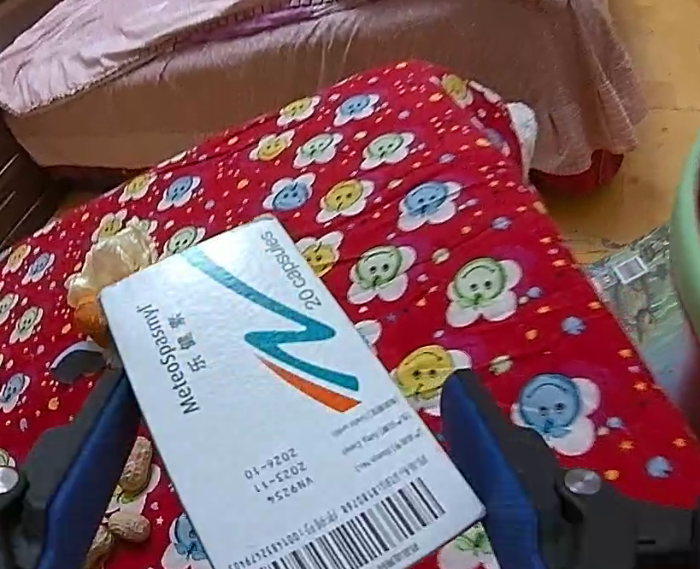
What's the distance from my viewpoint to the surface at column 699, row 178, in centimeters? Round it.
23

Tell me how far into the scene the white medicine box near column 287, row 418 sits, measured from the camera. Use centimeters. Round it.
10

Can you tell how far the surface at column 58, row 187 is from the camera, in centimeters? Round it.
178

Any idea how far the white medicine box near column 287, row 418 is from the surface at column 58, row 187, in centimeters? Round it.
206

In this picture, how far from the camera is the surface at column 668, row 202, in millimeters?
903

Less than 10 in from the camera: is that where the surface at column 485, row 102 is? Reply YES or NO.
NO

